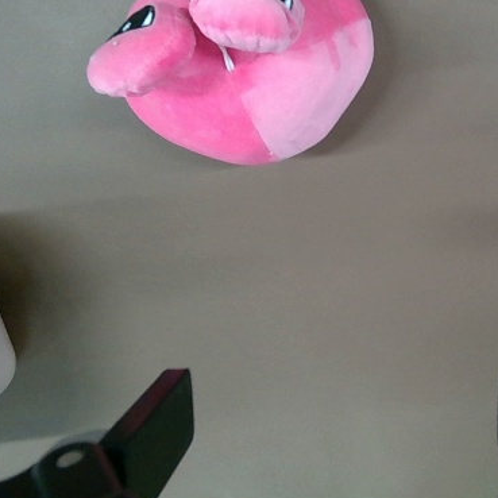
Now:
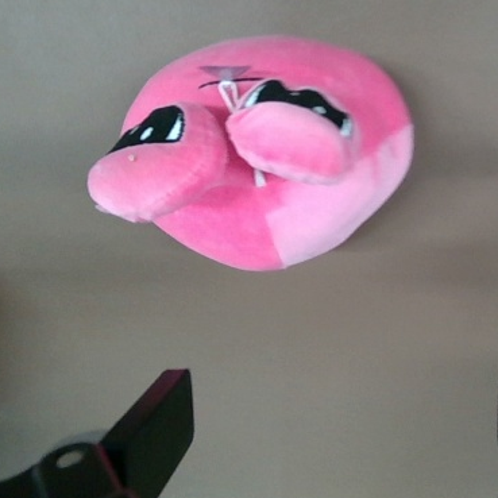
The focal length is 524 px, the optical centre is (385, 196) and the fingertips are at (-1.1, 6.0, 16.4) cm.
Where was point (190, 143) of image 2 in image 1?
[160, 26]
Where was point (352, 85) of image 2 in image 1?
out of view
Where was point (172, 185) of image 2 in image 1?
[148, 58]
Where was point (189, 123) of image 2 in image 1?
[159, 12]
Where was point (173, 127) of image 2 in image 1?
[146, 17]
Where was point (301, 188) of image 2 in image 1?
[265, 66]
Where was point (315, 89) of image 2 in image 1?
out of view
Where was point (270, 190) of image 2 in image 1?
[240, 73]
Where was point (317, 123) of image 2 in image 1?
out of view
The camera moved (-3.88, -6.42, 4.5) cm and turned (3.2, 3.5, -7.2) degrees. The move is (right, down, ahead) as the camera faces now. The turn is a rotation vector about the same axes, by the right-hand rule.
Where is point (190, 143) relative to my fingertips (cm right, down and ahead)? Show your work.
Same point in image 1: (160, 26)
Lens distortion: small
Without the rotation = (160, 26) rotated by (-3.2, -3.5, 7.2) degrees = (147, 25)
Disparity in y = 25 - 143 = -118 px
Pixels from centre = 25 - 196 = -171 px
Depth = (focal length × move down - pixels from centre × move ahead) / disparity = (524 × (-6.42) - (-171) × 4.5) / (-118) = (-3364.08 - (-769.5)) / (-118) = -2594.58 / (-118) = 22.0 cm
Right of the camera = (x - centre x) × depth / focal length = (190 - 385) × 22.0 / 524 = -8.2 cm
Down from the camera = (y - centre y) × depth / focal length = (143 - 196) × 22.0 / 524 = -2.2 cm
From the fingertips = (right, down, depth) - fingertips = (-8.2, -2.2, 22.0) - (-1.1, 6.0, 16.4) = (-7.1, -8.2, 5.6) cm
Between the fingers? no
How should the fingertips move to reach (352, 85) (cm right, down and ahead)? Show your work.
Same point in image 1: out of view, so can't triangulate
Depth ≈ 30.0 cm
Right of the camera = (x - centre x) × depth / focal length = (352 - 385) × 30.0 / 524 = -1.9 cm
Down from the camera = (y - centre y) × depth / focal length = (85 - 196) × 30.0 / 524 = -6.4 cm
From the fingertips = (right, down, depth) - fingertips = (-1.9, -6.4, 30.0) - (-1.1, 6.0, 16.4) = (-0.8, -12.4, 13.6) cm
Between the fingers? no
